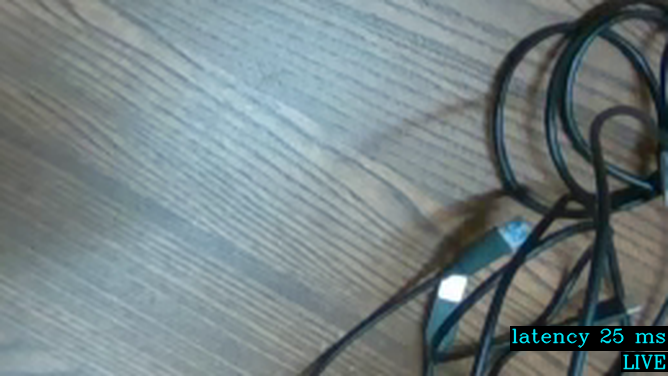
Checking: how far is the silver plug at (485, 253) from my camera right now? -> roughly 452 millimetres
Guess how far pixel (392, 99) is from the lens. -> roughly 432 millimetres
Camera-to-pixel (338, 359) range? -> roughly 442 millimetres
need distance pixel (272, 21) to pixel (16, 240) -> roughly 162 millimetres
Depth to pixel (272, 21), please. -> roughly 408 millimetres
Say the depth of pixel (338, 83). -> roughly 422 millimetres
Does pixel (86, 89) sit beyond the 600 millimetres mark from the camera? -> no
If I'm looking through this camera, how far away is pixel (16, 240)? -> roughly 384 millimetres
